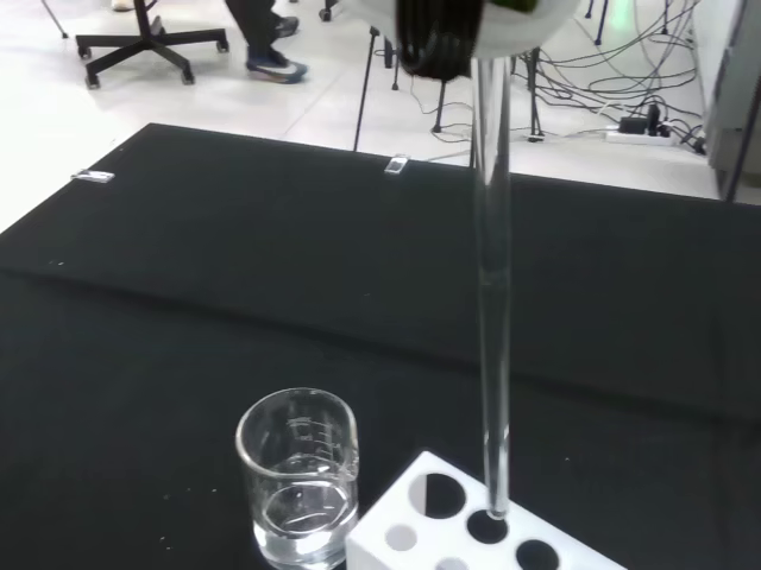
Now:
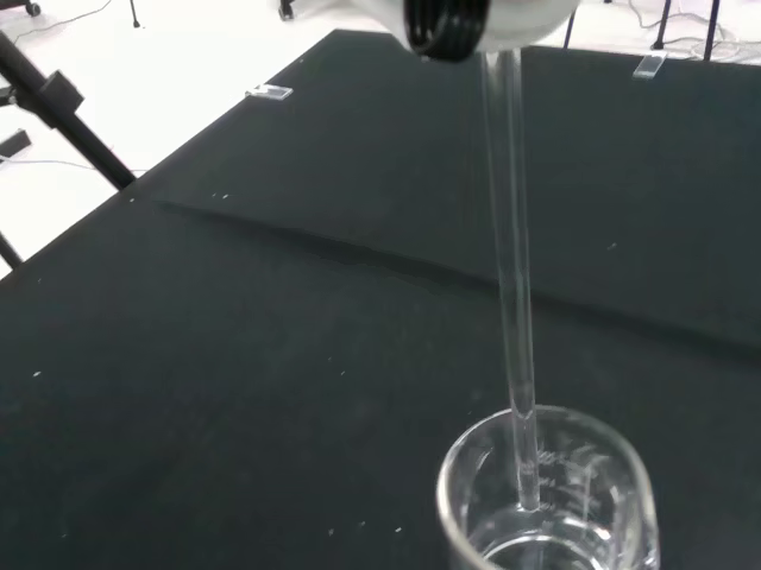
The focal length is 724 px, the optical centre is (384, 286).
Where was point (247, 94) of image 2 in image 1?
[73, 178]
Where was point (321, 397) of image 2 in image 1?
[153, 412]
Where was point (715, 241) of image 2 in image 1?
[431, 290]
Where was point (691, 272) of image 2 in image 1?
[415, 311]
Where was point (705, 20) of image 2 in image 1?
[473, 109]
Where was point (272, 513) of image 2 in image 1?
[119, 493]
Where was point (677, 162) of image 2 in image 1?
[411, 235]
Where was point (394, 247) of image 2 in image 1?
[206, 300]
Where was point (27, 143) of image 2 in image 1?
out of view
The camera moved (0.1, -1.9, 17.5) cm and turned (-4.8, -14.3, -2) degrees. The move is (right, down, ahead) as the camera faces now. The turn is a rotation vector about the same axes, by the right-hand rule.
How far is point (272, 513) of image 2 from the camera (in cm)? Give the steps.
Same point in image 1: (119, 493)
Lens distortion: small
Corrected for the turn = (119, 493) rotated by (4.8, 14.3, 2) degrees = (308, 413)
Parallax in y = 413 - 513 = -100 px
Pixels from centre = 413 - 286 = 127 px
Depth = (focal length · move down - pixels from centre · move ahead) / parallax = (724 · (-1.9) - 127 · 17.5) / (-100) = (-1375.6 - 2222.5) / (-100) = -3598.1 / (-100) = 36.0 cm
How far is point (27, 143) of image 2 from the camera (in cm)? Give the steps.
Same point in image 1: out of view, so can't triangulate
Depth ≈ 225.7 cm
